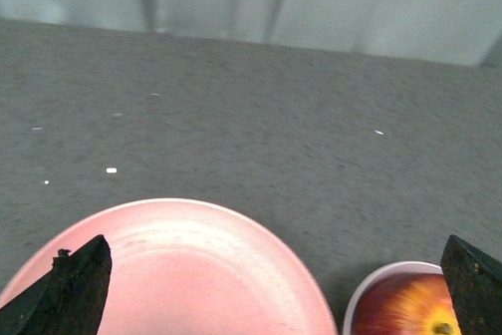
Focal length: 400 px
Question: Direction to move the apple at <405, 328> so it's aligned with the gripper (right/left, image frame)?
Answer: left

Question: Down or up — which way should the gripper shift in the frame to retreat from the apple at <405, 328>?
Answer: up

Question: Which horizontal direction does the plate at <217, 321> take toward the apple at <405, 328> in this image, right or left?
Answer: right

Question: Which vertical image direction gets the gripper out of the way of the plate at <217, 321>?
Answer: up

